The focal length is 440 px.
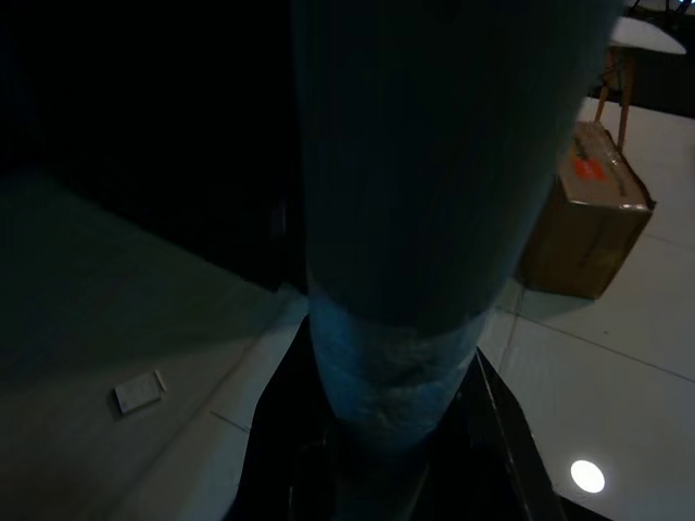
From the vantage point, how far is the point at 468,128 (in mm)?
45

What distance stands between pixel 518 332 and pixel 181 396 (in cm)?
74.3

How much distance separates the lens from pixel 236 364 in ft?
2.94

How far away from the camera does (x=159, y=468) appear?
76.4 cm

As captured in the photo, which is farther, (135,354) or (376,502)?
(135,354)

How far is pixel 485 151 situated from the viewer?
0.153ft

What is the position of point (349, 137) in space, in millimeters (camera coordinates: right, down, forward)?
(0, -13, 48)

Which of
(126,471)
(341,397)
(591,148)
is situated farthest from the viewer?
(591,148)

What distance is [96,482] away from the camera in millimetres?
753

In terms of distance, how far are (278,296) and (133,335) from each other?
1.051 feet

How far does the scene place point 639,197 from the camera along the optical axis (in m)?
0.96

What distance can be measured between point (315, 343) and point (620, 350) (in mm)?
1148

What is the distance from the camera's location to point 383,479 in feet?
0.24

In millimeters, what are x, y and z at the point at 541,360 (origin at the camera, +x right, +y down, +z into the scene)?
(416, 223, 969)

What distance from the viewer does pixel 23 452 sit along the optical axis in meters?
0.78

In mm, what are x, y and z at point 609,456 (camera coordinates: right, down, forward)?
(481, 368, 818)

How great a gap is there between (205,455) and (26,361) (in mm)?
426

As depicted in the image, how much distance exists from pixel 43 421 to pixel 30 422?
2.3 cm

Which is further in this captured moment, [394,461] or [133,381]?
[133,381]

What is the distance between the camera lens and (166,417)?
32.10 inches

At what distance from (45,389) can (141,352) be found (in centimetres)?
18.0

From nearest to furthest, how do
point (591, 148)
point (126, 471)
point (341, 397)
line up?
1. point (341, 397)
2. point (126, 471)
3. point (591, 148)

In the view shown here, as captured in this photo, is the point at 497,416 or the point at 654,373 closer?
the point at 497,416
